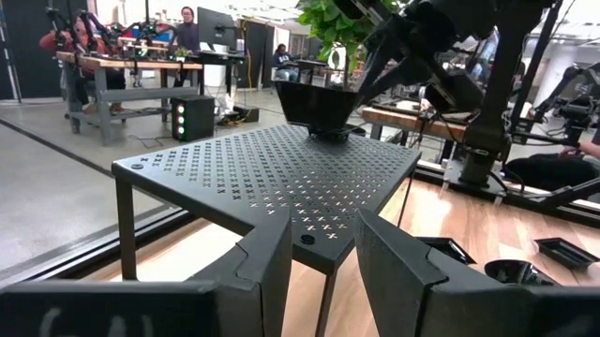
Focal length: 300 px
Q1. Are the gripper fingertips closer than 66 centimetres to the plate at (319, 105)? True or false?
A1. True.

